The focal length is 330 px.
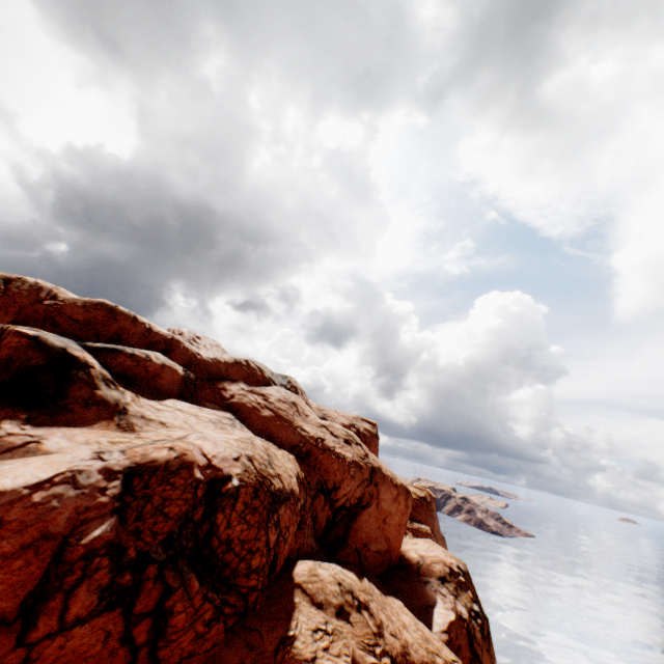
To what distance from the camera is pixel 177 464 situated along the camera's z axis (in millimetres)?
16047

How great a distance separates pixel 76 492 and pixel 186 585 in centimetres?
580

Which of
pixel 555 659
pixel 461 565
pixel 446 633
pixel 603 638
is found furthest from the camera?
pixel 603 638

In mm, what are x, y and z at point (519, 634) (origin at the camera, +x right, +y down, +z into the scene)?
(31182, 50358, 55281)

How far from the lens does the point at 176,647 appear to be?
43.8 ft

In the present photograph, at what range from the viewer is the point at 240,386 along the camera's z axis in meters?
31.4

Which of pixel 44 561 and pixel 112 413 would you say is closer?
pixel 44 561

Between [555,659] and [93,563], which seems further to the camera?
[555,659]

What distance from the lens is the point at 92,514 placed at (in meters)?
13.2

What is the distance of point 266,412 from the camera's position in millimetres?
30297

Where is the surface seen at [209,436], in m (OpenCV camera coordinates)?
(-7.23, 6.13, 19.53)

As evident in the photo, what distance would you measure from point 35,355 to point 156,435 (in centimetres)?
871

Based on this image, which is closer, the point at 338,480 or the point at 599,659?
the point at 338,480

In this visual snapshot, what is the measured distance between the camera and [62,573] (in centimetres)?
1184

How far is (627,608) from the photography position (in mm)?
77625

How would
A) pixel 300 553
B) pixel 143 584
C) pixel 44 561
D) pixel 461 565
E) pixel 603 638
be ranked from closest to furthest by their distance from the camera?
pixel 44 561 < pixel 143 584 < pixel 300 553 < pixel 461 565 < pixel 603 638

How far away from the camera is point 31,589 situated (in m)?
11.4

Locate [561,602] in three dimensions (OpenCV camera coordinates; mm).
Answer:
(50573, 59477, 73062)

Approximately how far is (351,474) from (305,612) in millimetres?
13184

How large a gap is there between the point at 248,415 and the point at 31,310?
715 inches

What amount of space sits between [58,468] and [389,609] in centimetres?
2125

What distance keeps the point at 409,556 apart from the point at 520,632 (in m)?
41.5

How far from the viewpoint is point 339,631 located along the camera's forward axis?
17562mm
